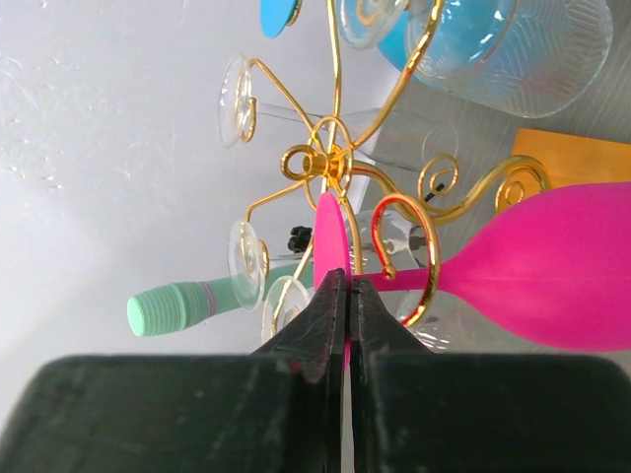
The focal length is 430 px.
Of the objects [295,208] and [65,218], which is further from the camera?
[295,208]

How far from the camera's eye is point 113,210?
24.73 inches

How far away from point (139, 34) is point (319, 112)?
267 mm

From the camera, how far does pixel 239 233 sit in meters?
0.332

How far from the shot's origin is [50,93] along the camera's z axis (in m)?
0.526

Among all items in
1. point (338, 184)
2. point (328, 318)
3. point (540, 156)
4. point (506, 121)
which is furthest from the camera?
point (506, 121)

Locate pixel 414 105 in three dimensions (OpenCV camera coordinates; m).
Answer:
(0.153, -0.201, 0.644)

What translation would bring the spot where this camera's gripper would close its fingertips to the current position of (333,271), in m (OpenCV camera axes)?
(-0.006, -0.005, -0.003)

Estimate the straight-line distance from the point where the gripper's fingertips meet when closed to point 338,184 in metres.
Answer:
0.106

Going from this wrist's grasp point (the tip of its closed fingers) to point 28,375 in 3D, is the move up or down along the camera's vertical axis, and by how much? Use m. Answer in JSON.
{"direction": "down", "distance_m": 0.201}

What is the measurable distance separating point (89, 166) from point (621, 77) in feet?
2.054

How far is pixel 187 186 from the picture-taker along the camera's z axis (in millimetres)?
655

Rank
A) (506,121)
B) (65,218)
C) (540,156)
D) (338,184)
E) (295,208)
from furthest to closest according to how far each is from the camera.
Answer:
(295,208) > (65,218) > (506,121) > (540,156) > (338,184)

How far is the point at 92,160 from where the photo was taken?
0.583 metres

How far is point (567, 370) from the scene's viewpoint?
0.032 meters

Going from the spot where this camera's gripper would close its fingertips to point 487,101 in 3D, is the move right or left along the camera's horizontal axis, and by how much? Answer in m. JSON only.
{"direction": "right", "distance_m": 0.073}

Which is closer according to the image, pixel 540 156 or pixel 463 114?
pixel 540 156

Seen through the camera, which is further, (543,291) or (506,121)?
(506,121)

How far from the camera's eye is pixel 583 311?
0.160 meters

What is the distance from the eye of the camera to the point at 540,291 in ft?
0.531

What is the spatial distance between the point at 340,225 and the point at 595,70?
0.495ft

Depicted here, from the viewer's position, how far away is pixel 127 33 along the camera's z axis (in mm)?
524

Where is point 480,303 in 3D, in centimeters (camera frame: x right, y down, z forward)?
(7.0, 2.8, 17.5)

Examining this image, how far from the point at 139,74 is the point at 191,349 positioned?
1.609 feet

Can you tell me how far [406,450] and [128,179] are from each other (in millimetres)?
648

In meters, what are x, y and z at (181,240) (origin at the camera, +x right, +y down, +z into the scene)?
(-0.209, 0.007, 0.697)

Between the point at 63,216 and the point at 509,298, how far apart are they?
1.987 feet
